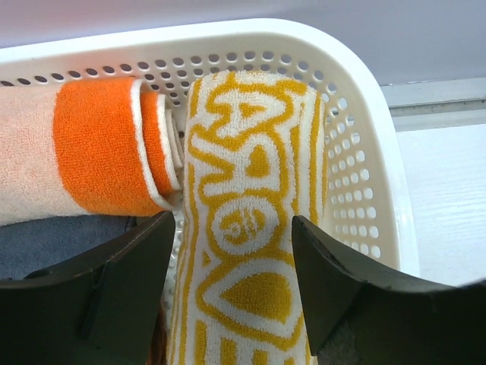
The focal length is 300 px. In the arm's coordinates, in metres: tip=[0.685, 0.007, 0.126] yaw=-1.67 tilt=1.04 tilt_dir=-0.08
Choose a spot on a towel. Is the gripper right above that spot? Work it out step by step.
Towel: pixel (250, 191)
Spot straight below the gripper: (231, 220)
Offset right in the picture ≈ 0.011 m
Offset up in the picture ≈ 0.015 m
Picture right, in the arm's axes = (cos(yaw), sin(yaw)) = (cos(-1.67), sin(-1.67)) = (-0.099, -0.995)
Picture up, in the arm's axes = (-sin(yaw), cos(yaw)) = (0.995, -0.099)
Move = offset right × picture right + offset up × picture up = 0.011 × (-0.099, -0.995) + 0.015 × (0.995, -0.099) = (0.014, -0.012) m
New position = tip + move = (0.685, 0.007) + (0.014, -0.012) = (0.699, -0.005) m
Length of the move = √(0.014² + (-0.012)²) = 0.018 m
Lined up (within 0.02 m)? 0.018 < 0.02, so yes
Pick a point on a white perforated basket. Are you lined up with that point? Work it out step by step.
White perforated basket: pixel (364, 114)
Spot straight below the gripper: (231, 220)
Offset right in the picture ≈ 0.073 m
Offset up in the picture ≈ 0.060 m
Picture right, in the arm's axes = (cos(yaw), sin(yaw)) = (cos(-1.67), sin(-1.67)) = (-0.099, -0.995)
Picture up, in the arm's axes = (-sin(yaw), cos(yaw)) = (0.995, -0.099)
Move = offset right × picture right + offset up × picture up = 0.073 × (-0.099, -0.995) + 0.060 × (0.995, -0.099) = (0.052, -0.079) m
New position = tip + move = (0.685, 0.007) + (0.052, -0.079) = (0.737, -0.072) m
Length of the move = √(0.052² + (-0.079)²) = 0.095 m
Lined up (within 0.02 m)? 0.095 ≥ 0.02, so no
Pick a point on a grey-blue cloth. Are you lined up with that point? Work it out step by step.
Grey-blue cloth: pixel (53, 243)
Spot straight below the gripper: (231, 220)
Offset right in the picture ≈ -0.121 m
Offset up in the picture ≈ -0.014 m
Picture right, in the arm's axes = (cos(yaw), sin(yaw)) = (cos(-1.67), sin(-1.67)) = (-0.099, -0.995)
Picture up, in the arm's axes = (-sin(yaw), cos(yaw)) = (0.995, -0.099)
Move = offset right × picture right + offset up × picture up = -0.121 × (-0.099, -0.995) + (-0.014) × (0.995, -0.099) = (-0.002, 0.122) m
New position = tip + move = (0.685, 0.007) + (-0.002, 0.122) = (0.683, 0.129) m
Length of the move = √((-0.002)² + 0.122²) = 0.122 m
Lined up (within 0.02 m)? 0.122 ≥ 0.02, so no
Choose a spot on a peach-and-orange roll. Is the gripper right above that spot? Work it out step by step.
Peach-and-orange roll: pixel (92, 152)
Spot straight below the gripper: (231, 220)
Offset right in the picture ≈ -0.081 m
Offset up in the picture ≈ 0.039 m
Picture right, in the arm's axes = (cos(yaw), sin(yaw)) = (cos(-1.67), sin(-1.67)) = (-0.099, -0.995)
Picture up, in the arm's axes = (-sin(yaw), cos(yaw)) = (0.995, -0.099)
Move = offset right × picture right + offset up × picture up = -0.081 × (-0.099, -0.995) + 0.039 × (0.995, -0.099) = (0.047, 0.077) m
New position = tip + move = (0.685, 0.007) + (0.047, 0.077) = (0.732, 0.084) m
Length of the move = √(0.047² + 0.077²) = 0.090 m
Lined up (within 0.02 m)? 0.090 ≥ 0.02, so no
